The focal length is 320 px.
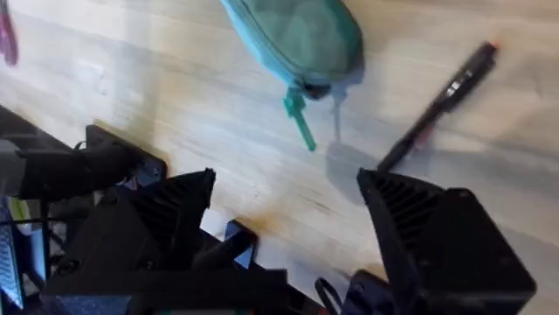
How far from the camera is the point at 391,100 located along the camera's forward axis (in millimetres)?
281

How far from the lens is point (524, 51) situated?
0.226m

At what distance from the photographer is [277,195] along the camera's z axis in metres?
0.372

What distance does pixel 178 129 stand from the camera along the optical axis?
445mm

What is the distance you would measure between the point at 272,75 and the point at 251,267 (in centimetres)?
24.3

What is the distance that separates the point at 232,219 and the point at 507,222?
298mm

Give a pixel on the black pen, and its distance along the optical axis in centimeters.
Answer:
(437, 105), 25.5 centimeters

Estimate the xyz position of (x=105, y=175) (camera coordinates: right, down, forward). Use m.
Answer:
(-0.260, 0.033, 0.467)

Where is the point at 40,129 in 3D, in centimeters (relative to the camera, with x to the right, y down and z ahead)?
(-52.6, -5.2, 69.1)

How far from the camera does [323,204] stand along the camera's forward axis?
34.0 cm

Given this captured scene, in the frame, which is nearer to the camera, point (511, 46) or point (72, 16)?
point (511, 46)

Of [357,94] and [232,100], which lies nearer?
[357,94]

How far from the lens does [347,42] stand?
26.5 cm

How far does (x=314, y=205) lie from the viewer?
0.346m

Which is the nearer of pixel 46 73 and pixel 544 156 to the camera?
pixel 544 156

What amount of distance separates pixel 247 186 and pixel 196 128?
4.24 inches

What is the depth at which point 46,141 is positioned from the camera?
68.1 cm

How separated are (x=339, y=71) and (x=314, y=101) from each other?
64 millimetres

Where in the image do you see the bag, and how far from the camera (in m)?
[297,35], 0.247 m
